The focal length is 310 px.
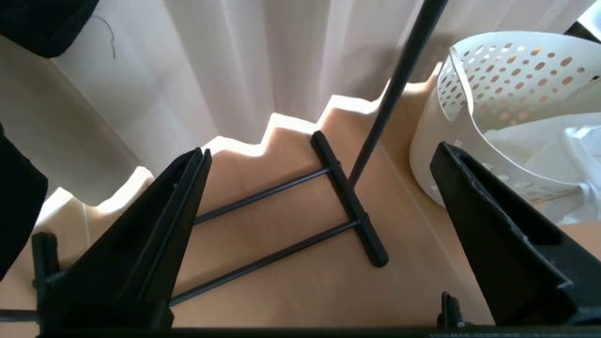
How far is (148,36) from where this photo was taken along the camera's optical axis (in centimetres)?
48.9

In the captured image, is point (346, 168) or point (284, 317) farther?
point (346, 168)

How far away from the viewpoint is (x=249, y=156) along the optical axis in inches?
34.59

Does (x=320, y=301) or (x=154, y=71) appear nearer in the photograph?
(x=154, y=71)

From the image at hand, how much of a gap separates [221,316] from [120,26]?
60.3 cm

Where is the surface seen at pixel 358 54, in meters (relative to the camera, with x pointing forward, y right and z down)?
(0.790, 0.158, -0.289)

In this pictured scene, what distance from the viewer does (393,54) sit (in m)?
0.773

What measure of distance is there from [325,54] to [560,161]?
498 mm

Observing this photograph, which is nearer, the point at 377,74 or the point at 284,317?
the point at 284,317

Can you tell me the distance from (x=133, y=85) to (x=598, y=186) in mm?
786

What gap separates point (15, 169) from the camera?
0.172 meters

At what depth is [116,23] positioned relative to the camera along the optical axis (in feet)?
1.398

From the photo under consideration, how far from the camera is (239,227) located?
2.571 ft

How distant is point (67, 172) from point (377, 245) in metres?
0.712

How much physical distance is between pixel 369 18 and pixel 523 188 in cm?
47.4

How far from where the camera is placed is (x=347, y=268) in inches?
29.49

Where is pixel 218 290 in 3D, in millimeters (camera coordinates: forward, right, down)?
(717, -184, 290)

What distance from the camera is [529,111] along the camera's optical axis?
80.6cm

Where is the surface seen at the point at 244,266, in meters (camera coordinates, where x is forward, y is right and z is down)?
(0.742, -0.127, 0.240)

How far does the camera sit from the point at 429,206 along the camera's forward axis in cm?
82.7

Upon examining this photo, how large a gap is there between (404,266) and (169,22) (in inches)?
28.48
